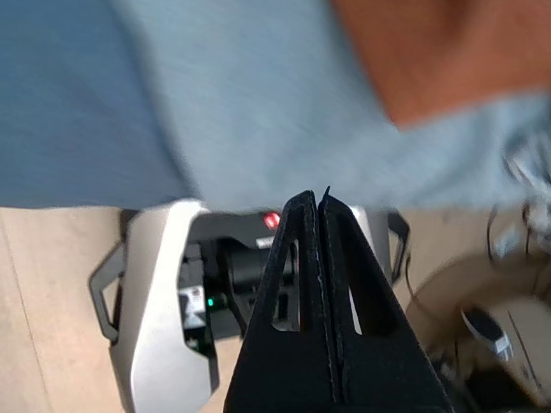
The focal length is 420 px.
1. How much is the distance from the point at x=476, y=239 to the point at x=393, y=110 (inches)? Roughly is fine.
47 inches.
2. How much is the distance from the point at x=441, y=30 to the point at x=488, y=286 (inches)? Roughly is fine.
56 inches.
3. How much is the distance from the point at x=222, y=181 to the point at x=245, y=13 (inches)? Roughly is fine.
4 inches.
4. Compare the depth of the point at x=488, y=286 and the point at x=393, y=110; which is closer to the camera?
The point at x=393, y=110.
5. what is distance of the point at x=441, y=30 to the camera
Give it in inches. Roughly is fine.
8 inches.
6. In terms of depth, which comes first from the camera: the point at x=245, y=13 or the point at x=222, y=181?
The point at x=245, y=13.
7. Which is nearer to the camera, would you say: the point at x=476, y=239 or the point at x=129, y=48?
The point at x=129, y=48.
